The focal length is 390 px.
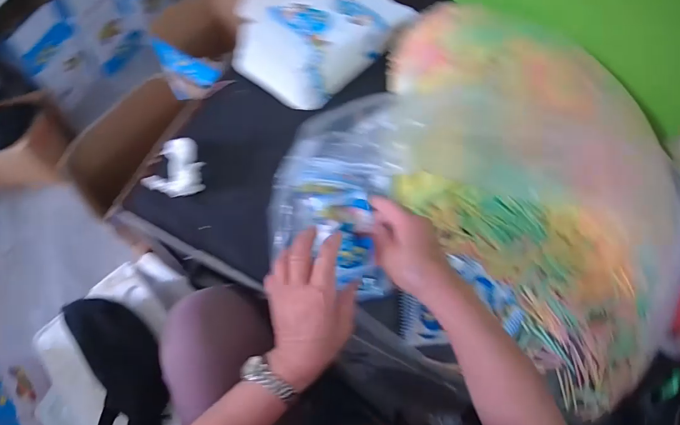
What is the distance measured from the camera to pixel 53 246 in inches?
40.31

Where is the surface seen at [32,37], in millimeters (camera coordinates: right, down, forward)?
(-1066, -689, 963)

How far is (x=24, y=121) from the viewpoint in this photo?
0.879 meters

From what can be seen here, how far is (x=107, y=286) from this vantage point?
635mm

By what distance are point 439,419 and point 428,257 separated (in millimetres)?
261

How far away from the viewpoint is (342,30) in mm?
579

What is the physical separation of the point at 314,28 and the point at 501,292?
0.476 metres

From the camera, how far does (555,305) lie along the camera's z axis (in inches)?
18.93

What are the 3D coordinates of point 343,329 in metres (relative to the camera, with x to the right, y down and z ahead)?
(0.006, 0.113, 0.364)

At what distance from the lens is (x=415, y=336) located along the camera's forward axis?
445 millimetres

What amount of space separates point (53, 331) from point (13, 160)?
784 mm

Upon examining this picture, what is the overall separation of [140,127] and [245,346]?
76.0 cm

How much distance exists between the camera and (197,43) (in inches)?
38.89

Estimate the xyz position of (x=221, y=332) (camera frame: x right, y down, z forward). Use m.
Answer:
(-0.126, 0.133, 0.392)

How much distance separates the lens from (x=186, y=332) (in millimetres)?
379

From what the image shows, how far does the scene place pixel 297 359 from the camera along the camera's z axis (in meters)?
0.335

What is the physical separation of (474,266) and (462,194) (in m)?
0.098
